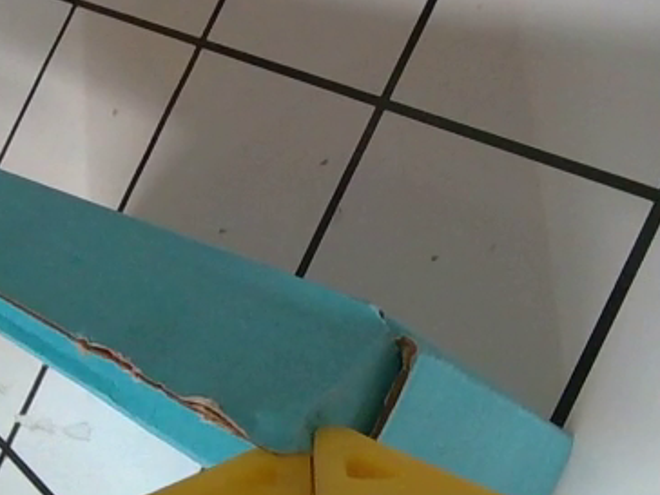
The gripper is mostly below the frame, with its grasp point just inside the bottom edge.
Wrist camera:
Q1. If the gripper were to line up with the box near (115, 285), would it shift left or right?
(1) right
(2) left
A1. 2

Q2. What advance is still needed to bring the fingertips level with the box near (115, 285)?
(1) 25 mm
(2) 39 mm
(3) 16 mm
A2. 2

